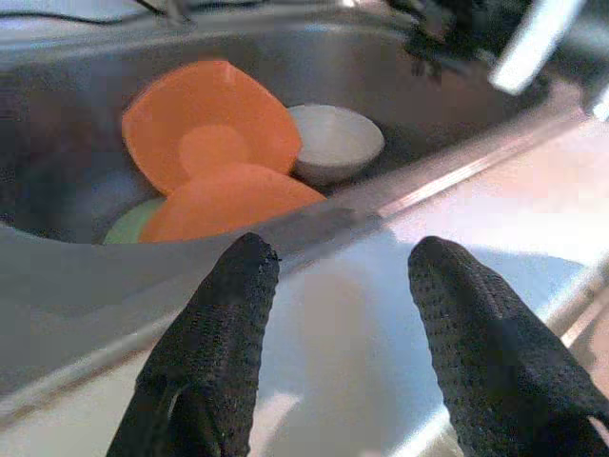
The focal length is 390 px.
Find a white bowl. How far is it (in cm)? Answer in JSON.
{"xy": [336, 140], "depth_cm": 51.5}
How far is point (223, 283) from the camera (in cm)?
7.8
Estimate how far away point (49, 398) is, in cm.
10.6
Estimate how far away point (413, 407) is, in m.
0.114
